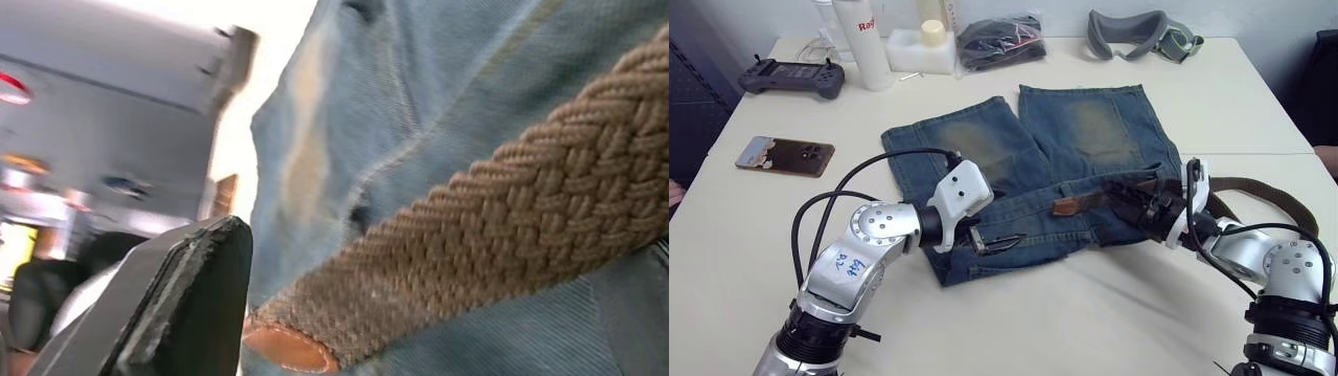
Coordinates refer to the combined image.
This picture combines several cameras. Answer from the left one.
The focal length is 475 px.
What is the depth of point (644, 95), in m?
0.065
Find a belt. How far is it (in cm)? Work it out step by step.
Location: (545, 224)
Endpoints: (508, 143), (594, 267)
Apparent size = √((594 − 508)² + (267 − 143)²) = 151 px
Real size ≈ 2.7 cm
Distance from the camera = focal length × real size / apparent size = 475 × 2.7 / 151 = 8.5 cm
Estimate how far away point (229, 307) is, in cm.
8.3
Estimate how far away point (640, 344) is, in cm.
7.8
